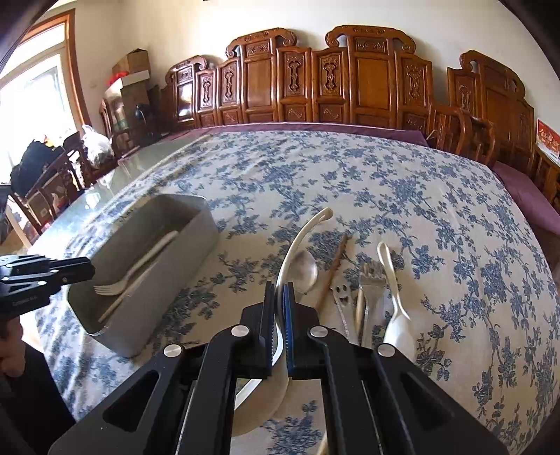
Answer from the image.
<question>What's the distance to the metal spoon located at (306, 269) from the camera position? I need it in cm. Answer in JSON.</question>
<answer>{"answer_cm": 21.1}</answer>
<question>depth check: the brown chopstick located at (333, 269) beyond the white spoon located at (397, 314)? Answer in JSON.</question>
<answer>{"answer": true}</answer>
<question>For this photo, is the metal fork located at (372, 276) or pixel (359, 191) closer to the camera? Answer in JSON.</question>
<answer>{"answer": "metal fork located at (372, 276)"}</answer>
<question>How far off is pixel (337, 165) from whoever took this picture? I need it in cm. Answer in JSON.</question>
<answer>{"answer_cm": 40.0}</answer>
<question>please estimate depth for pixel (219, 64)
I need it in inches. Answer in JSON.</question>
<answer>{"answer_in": 45.7}</answer>
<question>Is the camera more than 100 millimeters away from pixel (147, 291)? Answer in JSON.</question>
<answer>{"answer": true}</answer>
